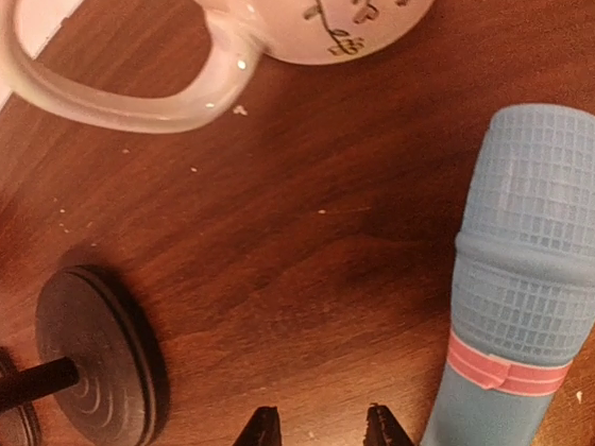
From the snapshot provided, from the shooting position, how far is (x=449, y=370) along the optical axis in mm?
87

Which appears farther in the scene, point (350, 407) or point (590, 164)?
point (350, 407)

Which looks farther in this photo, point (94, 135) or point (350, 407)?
point (94, 135)

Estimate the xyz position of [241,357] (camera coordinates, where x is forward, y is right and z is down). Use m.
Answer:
(0.143, -0.024, 0.056)

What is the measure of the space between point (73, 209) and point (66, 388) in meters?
0.105

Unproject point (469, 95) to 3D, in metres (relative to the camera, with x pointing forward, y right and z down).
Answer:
(0.110, 0.059, -0.045)

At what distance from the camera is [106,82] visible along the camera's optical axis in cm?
17.9

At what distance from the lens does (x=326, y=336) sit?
0.130 meters

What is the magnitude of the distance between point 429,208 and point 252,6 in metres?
0.083

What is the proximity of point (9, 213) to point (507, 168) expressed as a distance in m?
0.322

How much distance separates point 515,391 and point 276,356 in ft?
0.302

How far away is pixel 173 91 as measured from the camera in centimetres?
15.8

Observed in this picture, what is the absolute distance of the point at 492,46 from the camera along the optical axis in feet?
0.347

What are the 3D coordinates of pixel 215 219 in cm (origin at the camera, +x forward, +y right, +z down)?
(14.8, -3.4, -0.2)

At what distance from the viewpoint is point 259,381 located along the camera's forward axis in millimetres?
140

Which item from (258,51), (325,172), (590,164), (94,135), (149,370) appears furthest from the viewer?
(94,135)

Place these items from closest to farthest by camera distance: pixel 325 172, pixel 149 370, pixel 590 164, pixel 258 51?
pixel 590 164
pixel 258 51
pixel 325 172
pixel 149 370

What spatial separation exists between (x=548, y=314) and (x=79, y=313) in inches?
7.68

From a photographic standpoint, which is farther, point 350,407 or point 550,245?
point 350,407

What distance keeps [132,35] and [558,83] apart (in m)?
0.208

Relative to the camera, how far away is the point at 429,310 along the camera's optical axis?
11.6 cm

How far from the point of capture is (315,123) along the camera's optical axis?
0.430ft

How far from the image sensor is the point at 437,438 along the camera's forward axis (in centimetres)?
9.2
